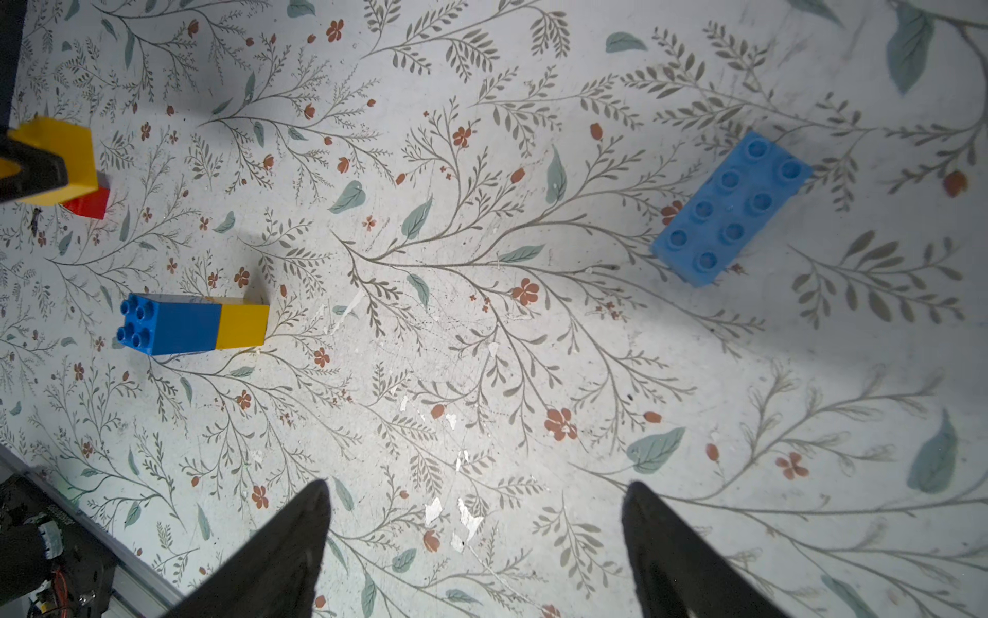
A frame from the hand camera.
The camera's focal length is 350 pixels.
Q: Please work out how wide the light blue brick is. Use centimetres. No need to be exact.
A: about 3 cm
